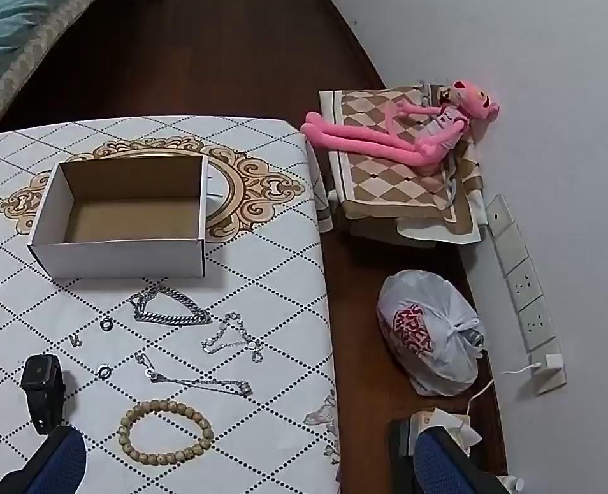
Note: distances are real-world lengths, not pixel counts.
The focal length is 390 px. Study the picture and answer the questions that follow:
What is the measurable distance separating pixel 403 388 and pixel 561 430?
15.16 inches

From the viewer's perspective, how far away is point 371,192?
877 mm

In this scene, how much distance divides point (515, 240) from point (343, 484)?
0.641 meters

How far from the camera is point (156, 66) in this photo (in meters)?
1.430

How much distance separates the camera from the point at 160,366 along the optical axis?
352 mm

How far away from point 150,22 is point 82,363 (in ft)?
6.435

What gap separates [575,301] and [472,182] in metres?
0.397

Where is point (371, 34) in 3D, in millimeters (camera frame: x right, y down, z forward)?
(320, -940, 1536)

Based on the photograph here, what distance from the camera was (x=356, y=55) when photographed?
66.51 inches

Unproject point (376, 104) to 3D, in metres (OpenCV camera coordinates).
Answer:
(0.210, -0.404, 1.050)

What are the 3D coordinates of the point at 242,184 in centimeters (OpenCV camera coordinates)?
(-7.8, -8.2, 50.6)

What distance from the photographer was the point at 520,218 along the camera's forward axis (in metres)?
0.770

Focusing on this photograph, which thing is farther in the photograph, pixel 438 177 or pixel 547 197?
pixel 438 177

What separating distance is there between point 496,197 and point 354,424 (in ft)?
2.008

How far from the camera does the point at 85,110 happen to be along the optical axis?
1212mm

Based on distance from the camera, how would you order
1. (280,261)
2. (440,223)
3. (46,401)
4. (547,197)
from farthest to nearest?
1. (440,223)
2. (547,197)
3. (280,261)
4. (46,401)

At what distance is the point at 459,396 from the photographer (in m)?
0.853

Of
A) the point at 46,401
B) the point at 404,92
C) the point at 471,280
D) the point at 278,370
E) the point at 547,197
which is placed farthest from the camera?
the point at 404,92

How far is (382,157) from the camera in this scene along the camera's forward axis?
3.110 feet

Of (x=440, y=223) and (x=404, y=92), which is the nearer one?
(x=440, y=223)

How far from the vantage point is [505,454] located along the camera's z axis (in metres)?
0.722

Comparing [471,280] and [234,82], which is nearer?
[471,280]

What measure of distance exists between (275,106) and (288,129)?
2.799 ft
